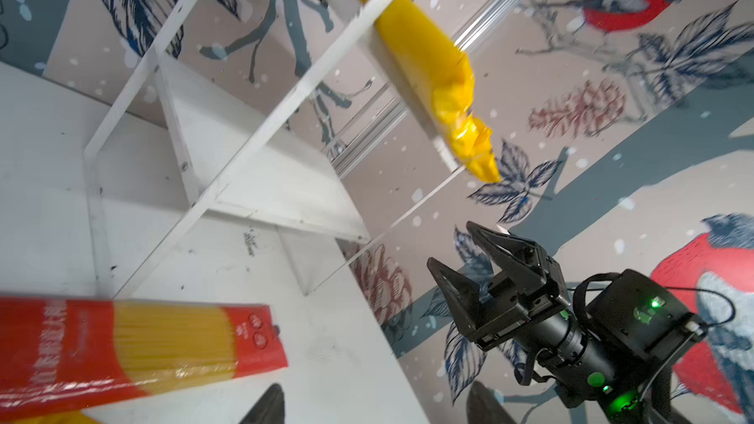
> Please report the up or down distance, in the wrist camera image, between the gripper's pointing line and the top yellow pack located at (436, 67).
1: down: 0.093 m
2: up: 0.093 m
2
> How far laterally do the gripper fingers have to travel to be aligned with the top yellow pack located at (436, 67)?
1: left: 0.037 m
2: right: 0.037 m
2
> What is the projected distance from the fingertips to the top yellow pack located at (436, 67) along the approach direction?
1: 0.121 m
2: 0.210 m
1
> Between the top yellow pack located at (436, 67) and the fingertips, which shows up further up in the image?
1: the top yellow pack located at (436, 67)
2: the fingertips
1
